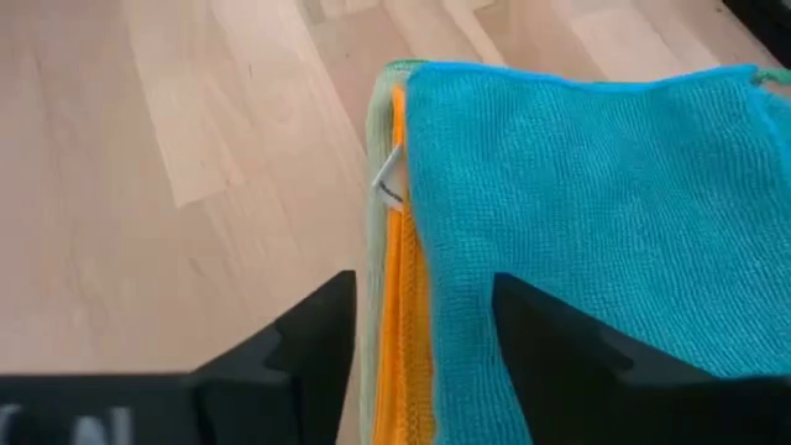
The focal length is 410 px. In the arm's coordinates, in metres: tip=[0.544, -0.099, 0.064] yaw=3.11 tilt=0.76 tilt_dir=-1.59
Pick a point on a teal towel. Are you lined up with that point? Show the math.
Teal towel: pixel (593, 211)
Spot straight below the gripper: (431, 302)
Offset right in the picture ≈ 0.053 m
Offset up in the picture ≈ 0.029 m
Picture right, in the arm's axes = (cos(yaw), sin(yaw)) = (cos(3.11), sin(3.11)) = (-1.000, 0.032)
Picture up, in the arm's axes = (-sin(yaw), cos(yaw)) = (-0.032, -1.000)
Move = offset right × picture right + offset up × picture up = 0.053 × (-1.000, 0.032) + 0.029 × (-0.032, -1.000) = (-0.054, -0.027) m
Goal = tip + move = (0.544, -0.099) + (-0.054, -0.027) = (0.490, -0.126) m
Length of the move = √((-0.054)² + (-0.027)²) = 0.060 m
Lined up (within 0.02 m)? 0.060 ≥ 0.02, so no
